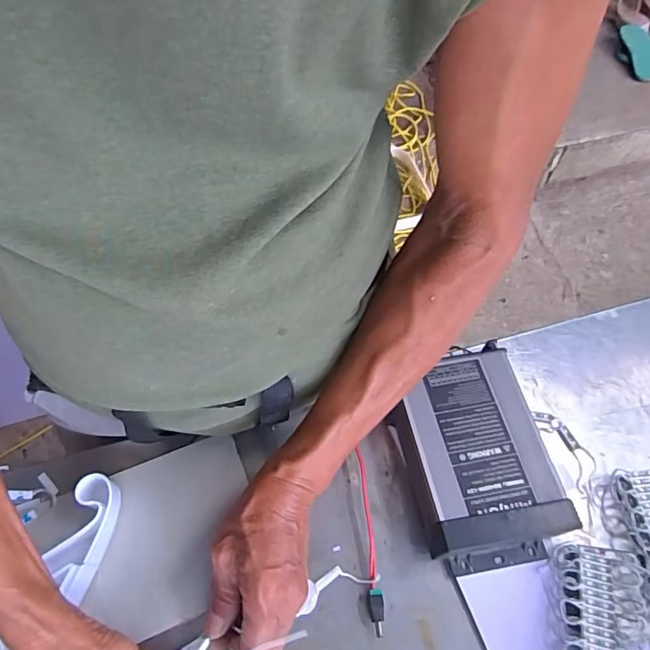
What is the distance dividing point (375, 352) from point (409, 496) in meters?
0.161

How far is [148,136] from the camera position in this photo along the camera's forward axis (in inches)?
9.18

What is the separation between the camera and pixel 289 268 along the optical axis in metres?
0.286

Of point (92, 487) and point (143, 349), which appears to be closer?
point (143, 349)

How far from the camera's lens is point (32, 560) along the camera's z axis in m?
0.296

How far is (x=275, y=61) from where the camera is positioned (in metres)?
0.206

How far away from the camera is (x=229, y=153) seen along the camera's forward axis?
25.7 centimetres

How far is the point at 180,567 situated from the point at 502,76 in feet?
1.361

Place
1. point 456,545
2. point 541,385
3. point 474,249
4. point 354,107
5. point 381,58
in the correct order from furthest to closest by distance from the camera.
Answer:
1. point 541,385
2. point 456,545
3. point 474,249
4. point 354,107
5. point 381,58

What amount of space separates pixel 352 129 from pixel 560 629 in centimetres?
40.5

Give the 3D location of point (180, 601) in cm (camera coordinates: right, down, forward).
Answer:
(-12.1, 23.1, 39.2)

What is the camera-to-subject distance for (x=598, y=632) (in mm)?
389

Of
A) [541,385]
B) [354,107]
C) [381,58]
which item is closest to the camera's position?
[381,58]

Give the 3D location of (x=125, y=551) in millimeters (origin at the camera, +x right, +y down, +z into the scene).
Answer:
(-173, 196, 404)

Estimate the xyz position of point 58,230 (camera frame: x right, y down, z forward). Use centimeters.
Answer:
(-13.3, -4.6, 24.1)

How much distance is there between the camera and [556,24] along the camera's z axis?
22.8cm

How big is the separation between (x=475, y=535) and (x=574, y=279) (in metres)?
1.360

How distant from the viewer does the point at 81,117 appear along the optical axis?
0.211 meters

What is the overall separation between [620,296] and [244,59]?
1576 millimetres

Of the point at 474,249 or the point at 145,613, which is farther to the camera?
the point at 145,613

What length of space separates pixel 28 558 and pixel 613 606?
17.27 inches

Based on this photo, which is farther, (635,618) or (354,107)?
(635,618)

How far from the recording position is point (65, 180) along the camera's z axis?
9.05 inches
